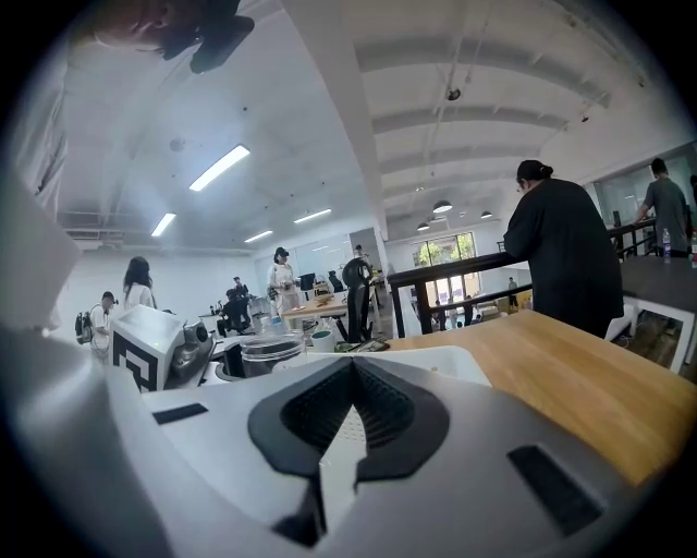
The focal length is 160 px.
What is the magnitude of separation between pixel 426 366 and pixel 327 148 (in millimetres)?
3868

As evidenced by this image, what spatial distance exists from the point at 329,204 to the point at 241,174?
280.5cm

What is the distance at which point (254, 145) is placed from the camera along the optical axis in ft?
7.250

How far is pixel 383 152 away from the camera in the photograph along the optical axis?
3266mm

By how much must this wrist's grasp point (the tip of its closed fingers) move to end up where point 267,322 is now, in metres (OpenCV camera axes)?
(-0.306, 0.111, 0.435)

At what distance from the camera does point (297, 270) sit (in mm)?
5647

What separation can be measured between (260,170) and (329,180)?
177.5cm

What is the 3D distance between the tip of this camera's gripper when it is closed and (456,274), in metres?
0.920

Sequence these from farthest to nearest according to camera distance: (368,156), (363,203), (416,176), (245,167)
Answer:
(363,203) > (416,176) > (245,167) > (368,156)

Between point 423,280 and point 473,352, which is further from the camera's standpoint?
point 423,280

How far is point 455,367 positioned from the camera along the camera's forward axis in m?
0.170

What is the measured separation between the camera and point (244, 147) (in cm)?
144.6

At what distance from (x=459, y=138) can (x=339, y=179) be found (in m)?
3.234

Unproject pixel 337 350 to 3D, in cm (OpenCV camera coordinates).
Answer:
(-7.2, 31.1, 65.6)

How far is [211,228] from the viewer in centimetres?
453.5

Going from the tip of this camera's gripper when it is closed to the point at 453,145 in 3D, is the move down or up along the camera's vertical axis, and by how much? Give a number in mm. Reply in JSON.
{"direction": "up", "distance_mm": 3376}

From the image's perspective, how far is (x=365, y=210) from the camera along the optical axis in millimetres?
5049

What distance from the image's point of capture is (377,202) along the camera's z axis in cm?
265.0

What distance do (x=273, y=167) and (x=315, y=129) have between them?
129.6 centimetres

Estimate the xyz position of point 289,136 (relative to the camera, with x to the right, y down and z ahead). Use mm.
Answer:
(-1152, -2478, 2283)

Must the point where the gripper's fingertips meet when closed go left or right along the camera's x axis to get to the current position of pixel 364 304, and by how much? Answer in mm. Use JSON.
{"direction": "right", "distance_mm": 76}

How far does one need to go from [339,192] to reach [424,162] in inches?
102.03

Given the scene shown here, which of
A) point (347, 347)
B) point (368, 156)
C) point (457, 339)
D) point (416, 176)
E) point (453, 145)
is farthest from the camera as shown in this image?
point (416, 176)

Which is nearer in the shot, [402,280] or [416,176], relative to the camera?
[402,280]

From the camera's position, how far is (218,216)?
4049 millimetres

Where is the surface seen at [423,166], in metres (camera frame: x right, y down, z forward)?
(1.840, -2.956, 3.733)
